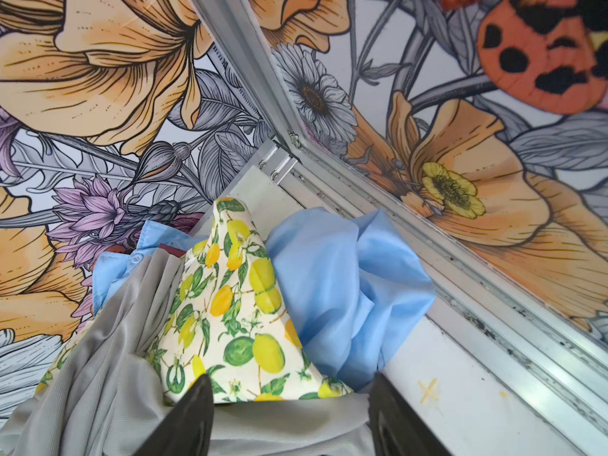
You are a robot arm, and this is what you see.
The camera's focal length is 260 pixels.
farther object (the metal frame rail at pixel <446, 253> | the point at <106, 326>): metal frame rail at pixel <446, 253>
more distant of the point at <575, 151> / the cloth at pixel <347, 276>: cloth at pixel <347, 276>
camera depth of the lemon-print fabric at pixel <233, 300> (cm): 18
